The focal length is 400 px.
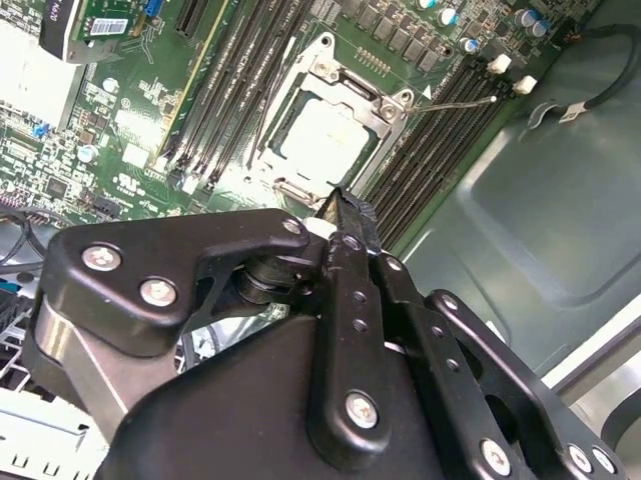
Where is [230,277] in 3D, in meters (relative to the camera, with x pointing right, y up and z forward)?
(-0.025, -0.012, 0.113)

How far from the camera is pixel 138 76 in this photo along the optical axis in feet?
0.74

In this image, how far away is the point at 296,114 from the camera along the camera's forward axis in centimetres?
23.4

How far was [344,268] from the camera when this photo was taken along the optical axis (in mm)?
112

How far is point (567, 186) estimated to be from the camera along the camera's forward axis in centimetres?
18.7

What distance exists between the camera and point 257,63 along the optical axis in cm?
22.2

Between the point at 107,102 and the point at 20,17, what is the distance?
0.181 feet

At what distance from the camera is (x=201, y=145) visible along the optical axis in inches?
9.48

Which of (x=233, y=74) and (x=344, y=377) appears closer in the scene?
(x=344, y=377)

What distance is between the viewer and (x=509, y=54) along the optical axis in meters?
0.23

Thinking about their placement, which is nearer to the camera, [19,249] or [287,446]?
[287,446]

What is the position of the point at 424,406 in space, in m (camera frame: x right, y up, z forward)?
(0.022, -0.035, 0.081)

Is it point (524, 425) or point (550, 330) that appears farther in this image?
point (550, 330)

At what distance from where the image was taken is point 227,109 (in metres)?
0.23

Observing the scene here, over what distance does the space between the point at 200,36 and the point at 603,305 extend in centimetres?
22.7

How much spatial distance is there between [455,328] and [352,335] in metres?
0.05

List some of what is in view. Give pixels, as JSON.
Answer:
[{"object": "thin wire retention lever", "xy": [456, 103]}]

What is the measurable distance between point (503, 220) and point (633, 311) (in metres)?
0.10
